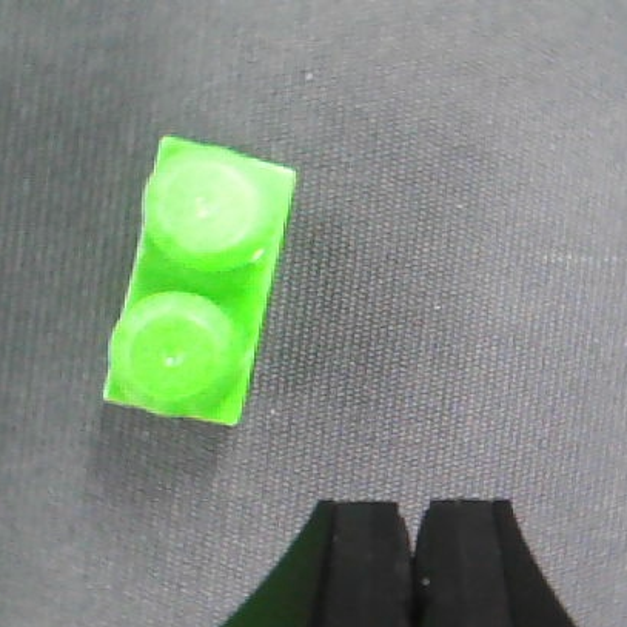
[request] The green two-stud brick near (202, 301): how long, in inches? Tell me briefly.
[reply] Taking its longest dimension, the green two-stud brick near (202, 301) measures about 2.4 inches.
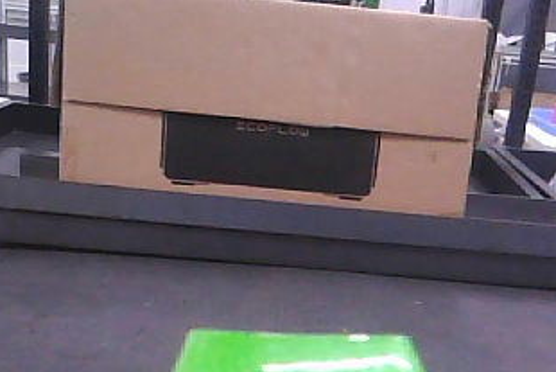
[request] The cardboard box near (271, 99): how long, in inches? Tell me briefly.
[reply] Taking its longest dimension, the cardboard box near (271, 99) measures about 17.6 inches.
